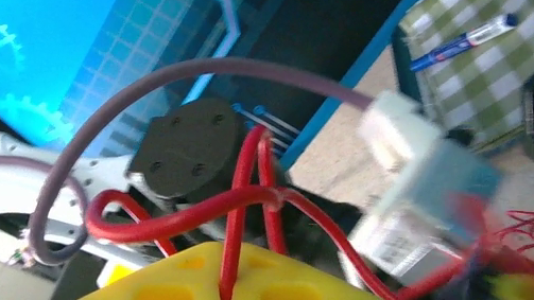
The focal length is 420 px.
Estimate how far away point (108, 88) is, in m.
0.75
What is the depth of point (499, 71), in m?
0.43
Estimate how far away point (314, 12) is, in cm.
71.3
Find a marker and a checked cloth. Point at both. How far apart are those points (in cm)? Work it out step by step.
Marker: at (501, 24), depth ~ 43.6 cm
Checked cloth: at (470, 89), depth ~ 45.0 cm
Offset across the image ~ 7.2 cm
Depth offset = 45.0 - 43.6 = 1.4 cm
Distance = sqrt(offset across the image**2 + depth offset**2) = sqrt(7.2**2 + 1.4**2) = 7.3 cm
